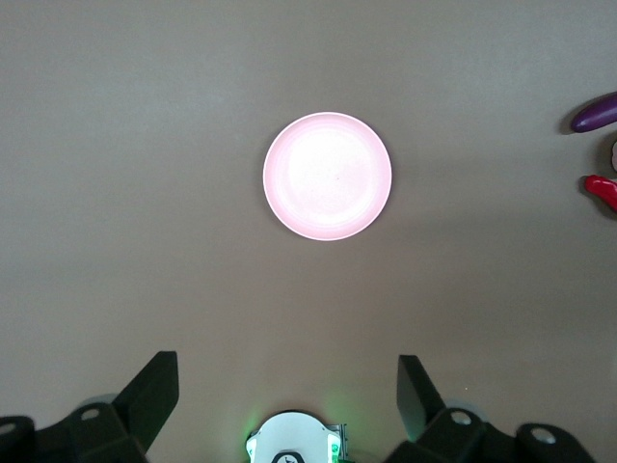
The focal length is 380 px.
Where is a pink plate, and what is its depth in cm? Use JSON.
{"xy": [326, 168], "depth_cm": 58.9}
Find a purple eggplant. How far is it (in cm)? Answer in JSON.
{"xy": [599, 115], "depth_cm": 54.5}
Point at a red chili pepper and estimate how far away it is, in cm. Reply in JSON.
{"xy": [599, 185], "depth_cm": 57.4}
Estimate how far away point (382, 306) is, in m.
0.66
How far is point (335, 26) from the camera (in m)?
0.54
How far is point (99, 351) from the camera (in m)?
0.69
